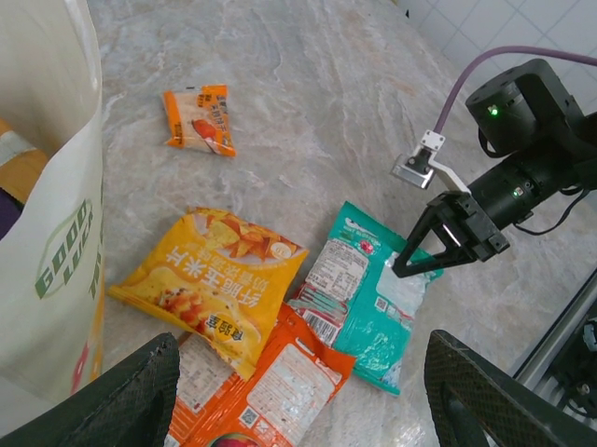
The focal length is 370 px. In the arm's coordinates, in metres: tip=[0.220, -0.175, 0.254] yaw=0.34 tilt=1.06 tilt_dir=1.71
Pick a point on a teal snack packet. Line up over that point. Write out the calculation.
Teal snack packet: at (359, 307)
Going straight down, the gripper lands at: (205, 413)
Offset right in the image ≈ 0.136 m
Offset up in the image ≈ 0.096 m
Image right, in the arm's axes = (cos(yaw), sin(yaw)) = (cos(0.34), sin(0.34)) = (0.943, 0.333)
Image up, in the arm's axes = (-sin(yaw), cos(yaw)) = (-0.333, 0.943)
Move = offset right · image right + offset up · image up = 0.136 · (0.943, 0.333) + 0.096 · (-0.333, 0.943) = (0.096, 0.136) m
Target = tip + move = (0.220, -0.175) + (0.096, 0.136) = (0.316, -0.039) m
Length of the move = √(0.096² + 0.136²) = 0.166 m
Lined up before the move (within 0.02 m)? 0.166 ≥ 0.02, so no
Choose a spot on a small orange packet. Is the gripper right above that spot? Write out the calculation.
Small orange packet: at (198, 112)
Going straight down, the gripper lands at: (205, 413)
Offset right in the image ≈ -0.047 m
Offset up in the image ≈ 0.310 m
Image right, in the arm's axes = (cos(yaw), sin(yaw)) = (cos(0.34), sin(0.34)) = (0.943, 0.333)
Image up, in the arm's axes = (-sin(yaw), cos(yaw)) = (-0.333, 0.943)
Move = offset right · image right + offset up · image up = -0.047 · (0.943, 0.333) + 0.310 · (-0.333, 0.943) = (-0.148, 0.277) m
Target = tip + move = (0.220, -0.175) + (-0.148, 0.277) = (0.072, 0.102) m
Length of the move = √((-0.148)² + 0.277²) = 0.314 m
Lined up (within 0.02 m)? 0.314 ≥ 0.02, so no
